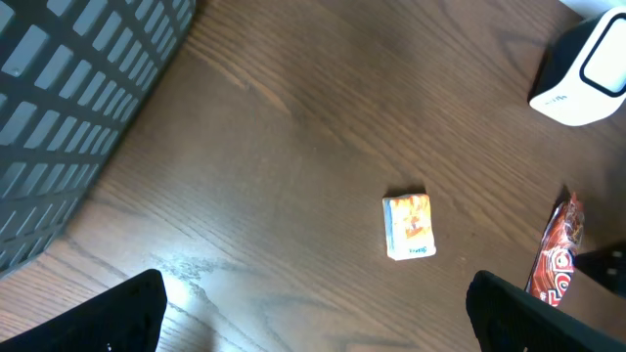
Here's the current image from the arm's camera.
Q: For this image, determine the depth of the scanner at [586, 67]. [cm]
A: 38.1 centimetres.
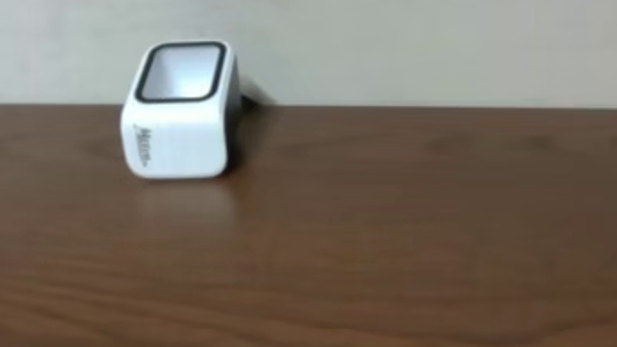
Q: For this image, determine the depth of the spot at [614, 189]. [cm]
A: 44.2 centimetres.
